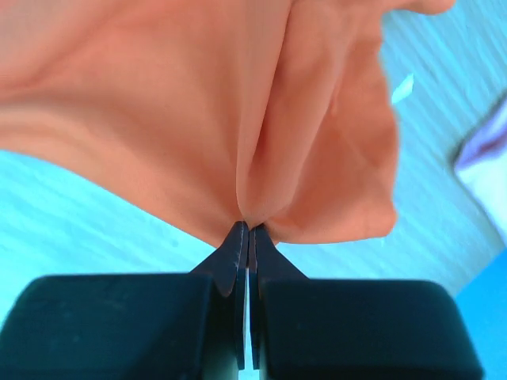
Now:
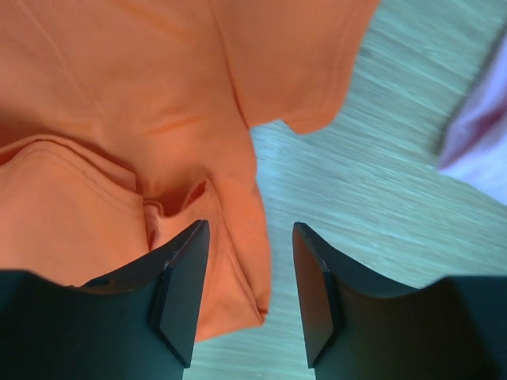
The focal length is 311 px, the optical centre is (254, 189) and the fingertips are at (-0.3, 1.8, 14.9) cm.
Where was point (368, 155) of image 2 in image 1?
[412, 148]
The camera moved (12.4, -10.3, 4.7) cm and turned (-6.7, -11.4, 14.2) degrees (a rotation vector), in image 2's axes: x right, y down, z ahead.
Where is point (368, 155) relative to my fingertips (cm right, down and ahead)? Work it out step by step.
Match in image 1: (412, 148)
Lens distortion: small
Without the rotation = (412, 148) rotated by (6.7, 11.4, -14.2) degrees = (483, 49)
Parallax in x = 483 - 368 = 115 px
Pixels from centre = 483 - 254 = 229 px
Depth = (focal length * move right - pixels from centre * move ahead) / parallax = (311 * 12.4 - 229 * 4.7) / 115 = (3856.4 - 1076.3) / 115 = 2780.1 / 115 = 24.2 cm
Right of the camera = (x - centre x) * depth / focal length = (368 - 254) * 24.2 / 311 = 8.9 cm
Down from the camera = (y - centre y) * depth / focal length = (155 - 189) * 24.2 / 311 = -2.6 cm
From the fingertips = (right, down, depth) - fingertips = (8.9, -2.6, 24.2) - (-0.3, 1.8, 14.9) = (9.2, -4.4, 9.3) cm
Between the fingers? no
